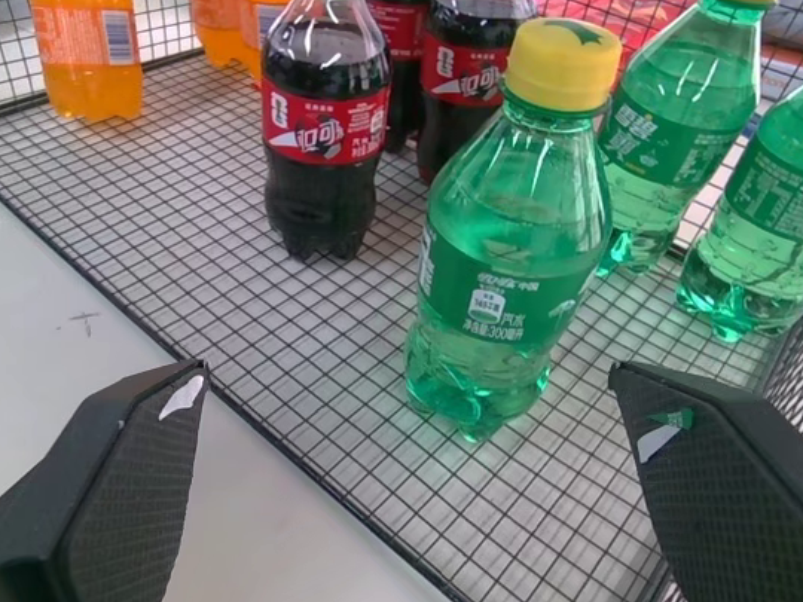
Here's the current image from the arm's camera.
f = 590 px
### Set the gripper width for the yellow cap: how wide is it?
[a] 2.8 cm
[b] 4.6 cm
[a] 2.8 cm

